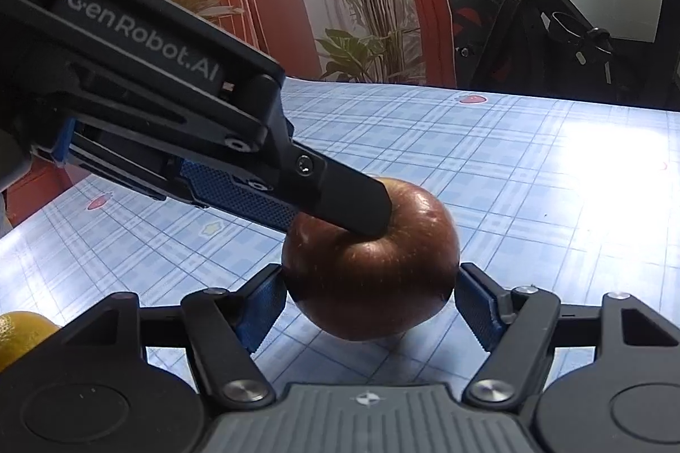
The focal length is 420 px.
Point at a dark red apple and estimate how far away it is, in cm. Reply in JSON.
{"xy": [363, 288], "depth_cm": 11.6}
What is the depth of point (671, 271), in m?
0.152
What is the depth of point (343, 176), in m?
0.116
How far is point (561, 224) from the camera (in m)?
0.204
